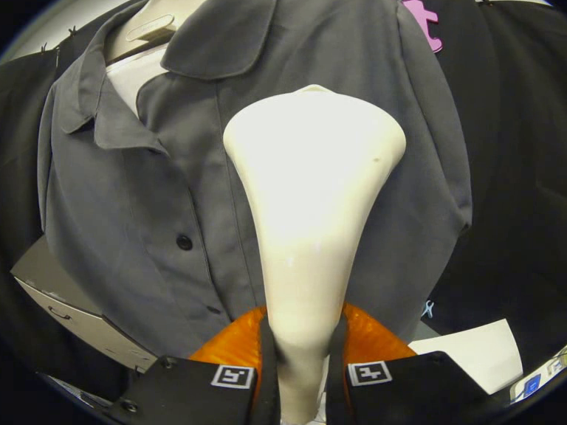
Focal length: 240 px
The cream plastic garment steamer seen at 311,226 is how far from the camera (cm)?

The depth is 10.2 cm.

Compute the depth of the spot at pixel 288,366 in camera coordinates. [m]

About 0.100 m from the camera.

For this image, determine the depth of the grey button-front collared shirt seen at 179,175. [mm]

Approximately 169 mm.

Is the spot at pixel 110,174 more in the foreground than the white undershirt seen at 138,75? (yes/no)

No

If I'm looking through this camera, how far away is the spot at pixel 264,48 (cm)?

Looks like 12.6 cm.

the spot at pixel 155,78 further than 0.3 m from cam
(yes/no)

No

